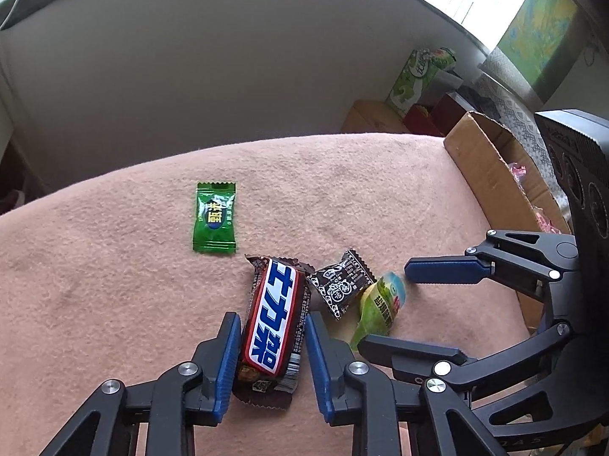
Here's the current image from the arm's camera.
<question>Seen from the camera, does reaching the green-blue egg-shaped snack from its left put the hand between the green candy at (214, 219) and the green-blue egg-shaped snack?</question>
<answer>yes</answer>
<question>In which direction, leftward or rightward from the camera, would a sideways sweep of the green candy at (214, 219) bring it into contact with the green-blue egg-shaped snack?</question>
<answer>rightward</answer>
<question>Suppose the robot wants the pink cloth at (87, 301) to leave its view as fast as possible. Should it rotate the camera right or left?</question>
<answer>right</answer>
